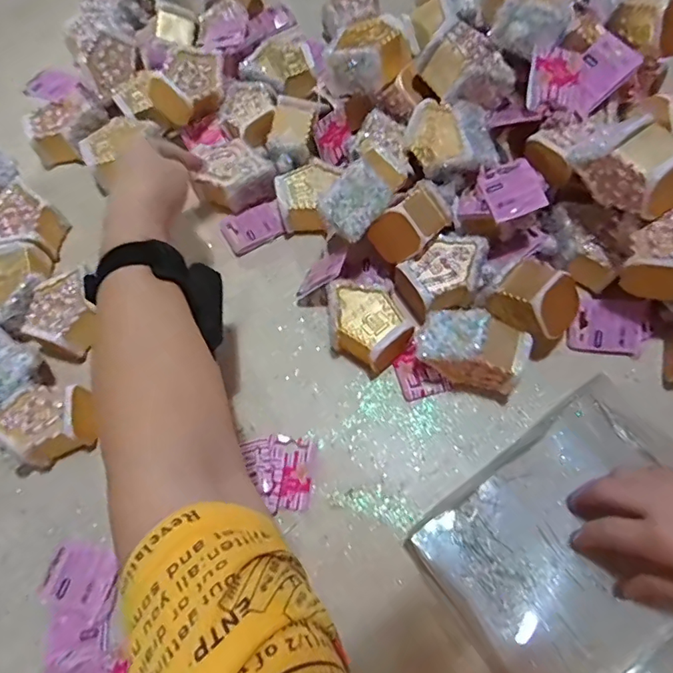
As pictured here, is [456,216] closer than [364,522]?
No

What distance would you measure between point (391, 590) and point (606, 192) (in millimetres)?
370

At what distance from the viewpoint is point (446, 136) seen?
0.450 meters

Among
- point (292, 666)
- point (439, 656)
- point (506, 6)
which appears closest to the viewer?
point (292, 666)

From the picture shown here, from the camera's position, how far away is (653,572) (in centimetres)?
34.0

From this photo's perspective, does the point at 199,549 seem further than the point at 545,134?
No

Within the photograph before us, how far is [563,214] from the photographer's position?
456 millimetres

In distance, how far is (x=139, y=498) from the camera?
0.233 metres

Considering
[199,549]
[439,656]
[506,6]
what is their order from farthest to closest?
1. [506,6]
2. [439,656]
3. [199,549]

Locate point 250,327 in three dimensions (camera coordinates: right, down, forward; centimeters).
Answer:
(-8.4, -0.9, 48.8)

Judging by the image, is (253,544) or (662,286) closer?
(253,544)

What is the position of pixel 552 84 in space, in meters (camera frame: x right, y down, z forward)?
(0.184, -0.215, 0.427)

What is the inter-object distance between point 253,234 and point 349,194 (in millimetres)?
133

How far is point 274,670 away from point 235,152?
1.517 feet

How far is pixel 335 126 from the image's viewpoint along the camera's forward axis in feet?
1.719

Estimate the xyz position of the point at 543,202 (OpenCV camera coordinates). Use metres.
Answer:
(0.178, -0.115, 0.430)

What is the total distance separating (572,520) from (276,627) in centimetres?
29.9

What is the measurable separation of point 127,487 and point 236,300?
0.936ft

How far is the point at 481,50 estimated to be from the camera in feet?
1.477

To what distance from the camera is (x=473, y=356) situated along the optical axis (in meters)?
0.393

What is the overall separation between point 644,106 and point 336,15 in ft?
1.157

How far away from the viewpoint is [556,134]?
0.442 meters

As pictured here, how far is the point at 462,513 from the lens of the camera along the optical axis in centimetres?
41.2
